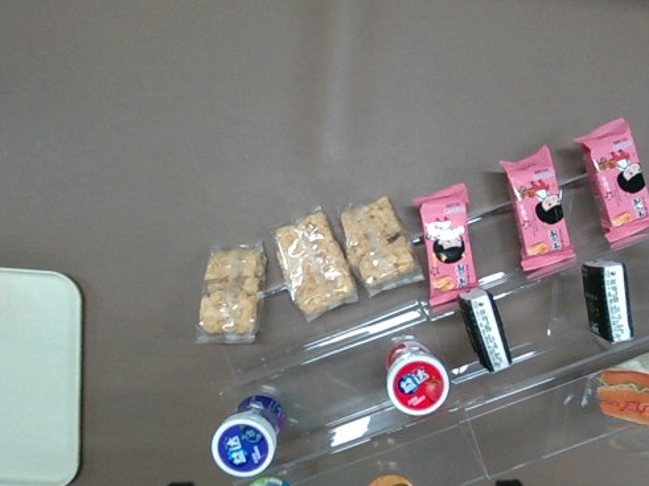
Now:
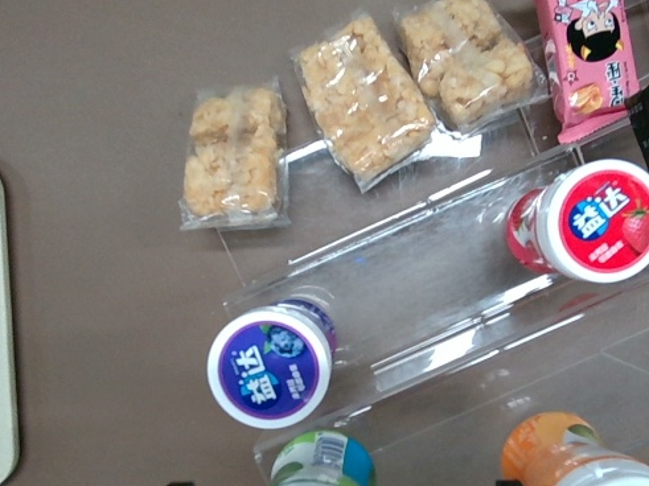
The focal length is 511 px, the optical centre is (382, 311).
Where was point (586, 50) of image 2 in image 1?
[444, 257]
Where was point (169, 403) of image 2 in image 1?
[180, 439]
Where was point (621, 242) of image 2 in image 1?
[424, 396]
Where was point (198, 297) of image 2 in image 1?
[203, 373]
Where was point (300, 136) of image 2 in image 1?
[274, 276]
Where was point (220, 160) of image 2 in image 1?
[222, 300]
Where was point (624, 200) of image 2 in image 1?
[426, 376]
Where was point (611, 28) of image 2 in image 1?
[459, 245]
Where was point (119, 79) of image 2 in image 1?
[160, 233]
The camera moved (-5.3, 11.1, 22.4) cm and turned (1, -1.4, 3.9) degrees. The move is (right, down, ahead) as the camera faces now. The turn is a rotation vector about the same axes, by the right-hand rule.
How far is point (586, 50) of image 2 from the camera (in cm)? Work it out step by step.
Match in image 1: (444, 257)
Lens distortion: small
Without the rotation = (444, 257) rotated by (-1, 1.4, -3.9) degrees = (453, 261)
Disparity in y = 261 - 50 = 211 px
Pixels from centre = 261 - 311 = -50 px
Depth = (focal length * move down - pixels from centre * move ahead) / disparity = (511 * 11.1 - (-50) * 22.4) / 211 = (5672.1 - (-1120)) / 211 = 6792.1 / 211 = 32.2 cm
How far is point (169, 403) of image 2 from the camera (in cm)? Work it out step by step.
Match in image 1: (180, 439)
Lens distortion: small
Without the rotation = (180, 439) rotated by (-1, 1.4, -3.9) degrees = (203, 460)
Disparity in y = 460 - 403 = 57 px
Pixels from centre = 460 - 311 = 149 px
Depth = (focal length * move down - pixels from centre * move ahead) / disparity = (511 * 11.1 - 149 * 22.4) / 57 = (5672.1 - 3337.6) / 57 = 2334.5 / 57 = 41.0 cm
